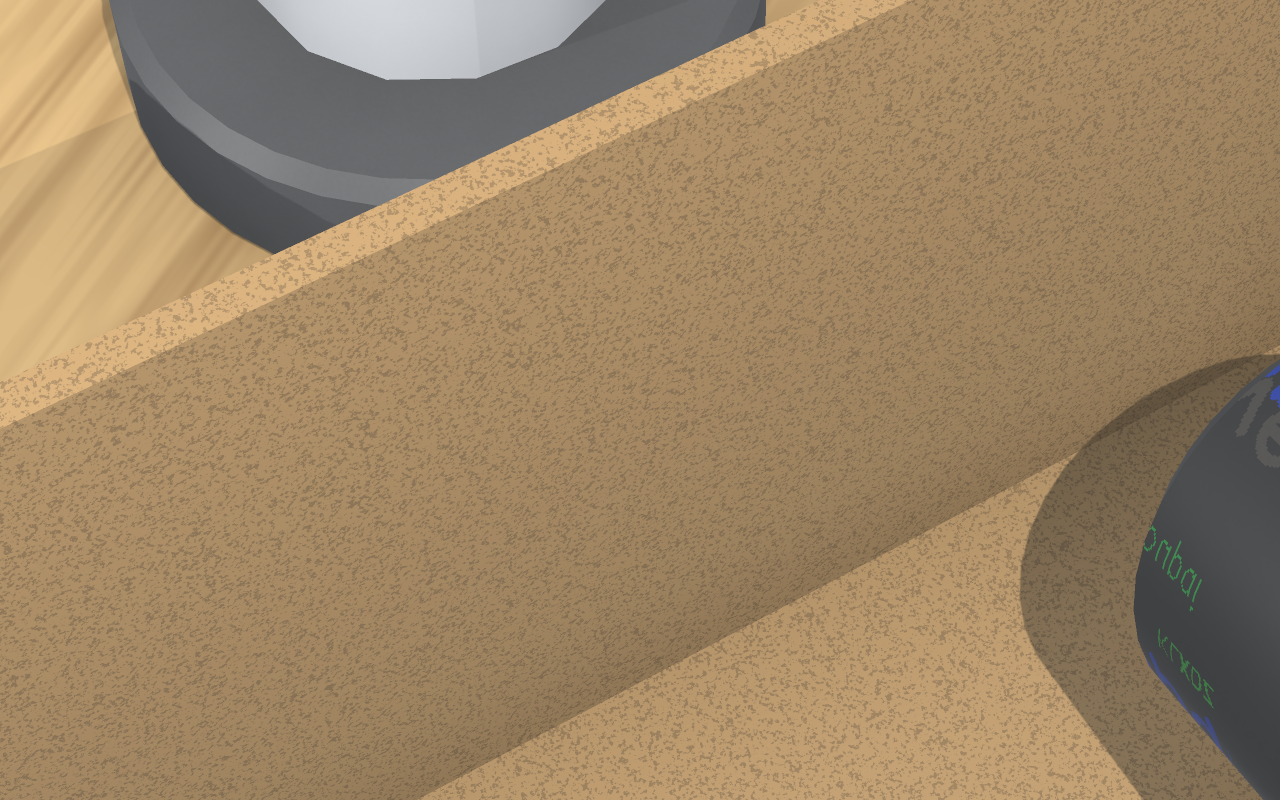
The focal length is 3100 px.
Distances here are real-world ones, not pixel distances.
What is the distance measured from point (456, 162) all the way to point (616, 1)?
0.052m

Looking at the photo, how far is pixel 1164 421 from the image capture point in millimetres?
620

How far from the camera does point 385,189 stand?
617mm

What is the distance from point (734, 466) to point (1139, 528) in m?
0.103

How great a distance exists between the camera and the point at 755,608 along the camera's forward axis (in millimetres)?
592

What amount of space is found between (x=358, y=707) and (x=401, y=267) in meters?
0.118

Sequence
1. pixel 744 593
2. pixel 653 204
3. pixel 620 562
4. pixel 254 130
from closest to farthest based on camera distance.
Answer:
1. pixel 653 204
2. pixel 620 562
3. pixel 744 593
4. pixel 254 130

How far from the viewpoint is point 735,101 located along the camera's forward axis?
458mm

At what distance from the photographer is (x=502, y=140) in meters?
0.621

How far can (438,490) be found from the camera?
49.7 centimetres

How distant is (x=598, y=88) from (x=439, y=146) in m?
0.035

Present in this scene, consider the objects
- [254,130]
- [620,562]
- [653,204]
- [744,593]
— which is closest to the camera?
[653,204]

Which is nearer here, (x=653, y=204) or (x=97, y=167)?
(x=653, y=204)

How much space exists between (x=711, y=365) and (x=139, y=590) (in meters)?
0.103

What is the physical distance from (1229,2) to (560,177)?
13.2 cm

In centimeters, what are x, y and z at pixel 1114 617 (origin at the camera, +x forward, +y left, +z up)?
(59.5, -9.1, -4.2)

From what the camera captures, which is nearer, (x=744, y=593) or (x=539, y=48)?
(x=744, y=593)

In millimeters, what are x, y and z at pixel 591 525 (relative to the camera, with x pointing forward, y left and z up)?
(532, 8, -22)

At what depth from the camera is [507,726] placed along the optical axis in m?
0.573

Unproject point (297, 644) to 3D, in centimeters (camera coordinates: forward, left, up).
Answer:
(51.0, 5.6, -4.0)

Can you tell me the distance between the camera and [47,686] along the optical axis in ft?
1.570

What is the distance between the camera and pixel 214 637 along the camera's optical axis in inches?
19.45
